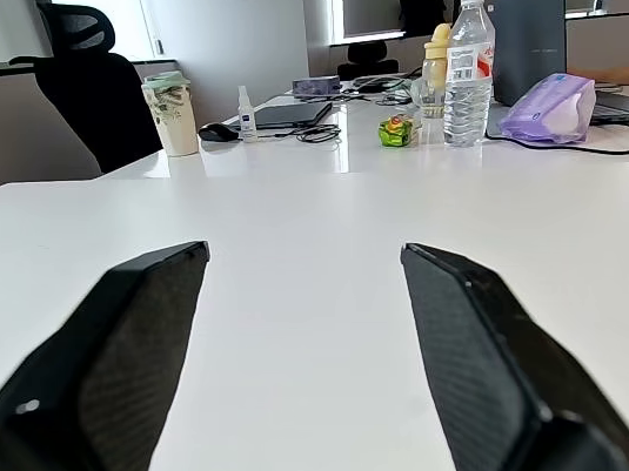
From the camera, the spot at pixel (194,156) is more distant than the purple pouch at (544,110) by 8.7 inches.
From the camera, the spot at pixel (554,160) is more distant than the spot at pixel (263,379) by 11.4 inches.
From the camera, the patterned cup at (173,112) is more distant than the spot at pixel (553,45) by 4.4 inches.
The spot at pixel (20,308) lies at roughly 12.3 inches from the camera.
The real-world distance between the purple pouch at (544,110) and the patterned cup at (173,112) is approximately 25.5 inches.
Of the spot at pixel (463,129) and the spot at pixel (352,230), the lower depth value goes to the spot at pixel (352,230).
